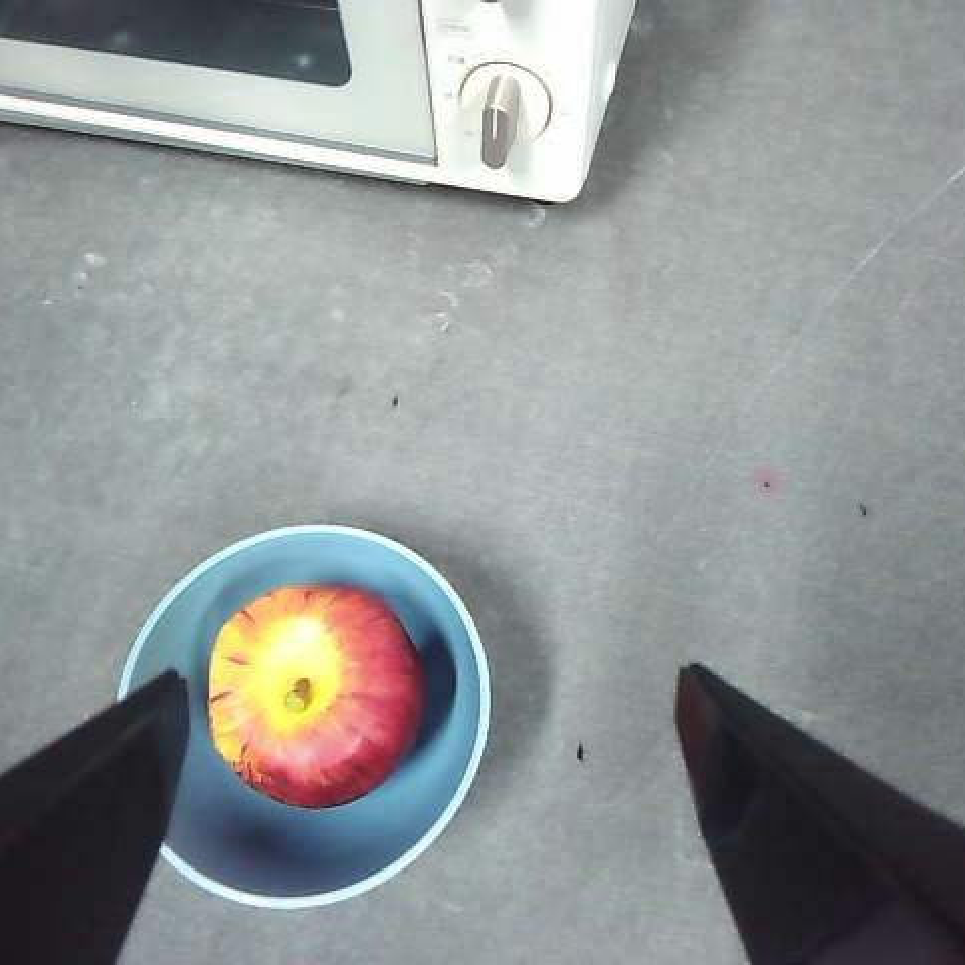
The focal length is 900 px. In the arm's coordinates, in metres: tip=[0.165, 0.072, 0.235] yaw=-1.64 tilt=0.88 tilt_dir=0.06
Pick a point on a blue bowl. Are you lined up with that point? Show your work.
Blue bowl: pixel (447, 764)
Where the gripper would land if lowered vertically: (518, 867)
Offset right in the picture ≈ -0.021 m
Offset up in the picture ≈ 0.028 m
Picture right, in the arm's axes = (cos(yaw), sin(yaw)) = (cos(-1.64), sin(-1.64)) = (-0.069, -0.998)
Picture up, in the arm's axes = (-sin(yaw), cos(yaw)) = (0.998, -0.069)
Move = offset right × picture right + offset up × picture up = -0.021 × (-0.069, -0.998) + 0.028 × (0.998, -0.069) = (0.029, 0.019) m
Goal = tip + move = (0.165, 0.072) + (0.029, 0.019) = (0.194, 0.091) m
Length of the move = √(0.029² + 0.019²) = 0.035 m
Lined up (within 0.02 m)? 0.035 ≥ 0.02, so no
